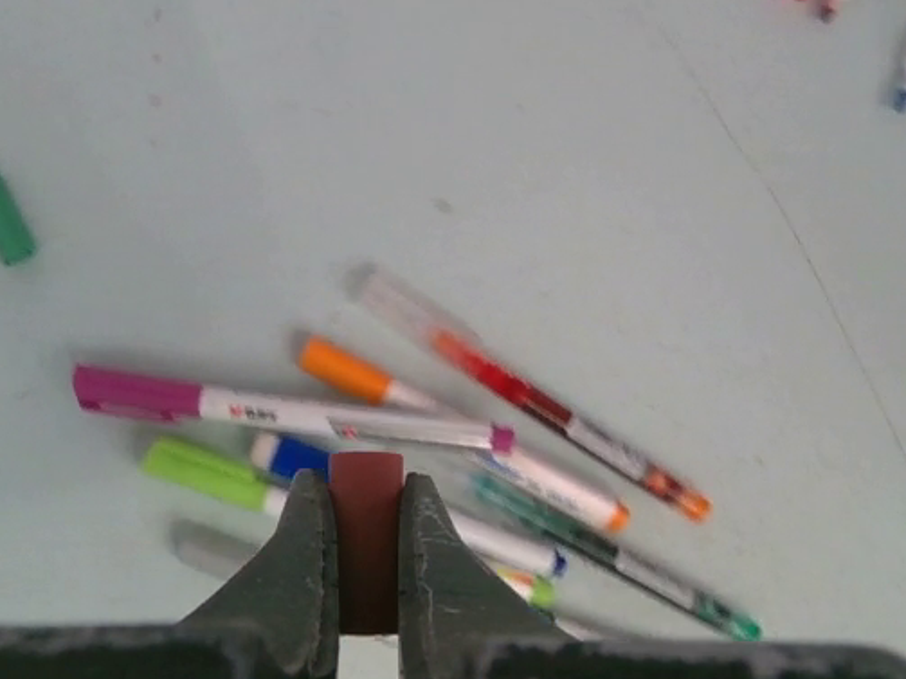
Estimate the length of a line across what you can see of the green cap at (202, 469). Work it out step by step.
Actual size ≈ 3.9 cm
Endpoints: (147, 451), (265, 491)
Size in the image = √((265 − 147)² + (491 − 451)²) = 125 px
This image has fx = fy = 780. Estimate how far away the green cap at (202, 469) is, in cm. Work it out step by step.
Distance = focal length × actual size ÷ size in the image = 780 × 3.9 ÷ 125 = 24.3 cm
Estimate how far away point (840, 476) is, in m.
0.28
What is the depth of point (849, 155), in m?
0.29
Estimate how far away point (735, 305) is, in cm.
28.2
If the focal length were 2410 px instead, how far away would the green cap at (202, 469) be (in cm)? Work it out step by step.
Distance = focal length × actual size ÷ size in the image = 2410 × 3.9 ÷ 125 = 75.2 cm
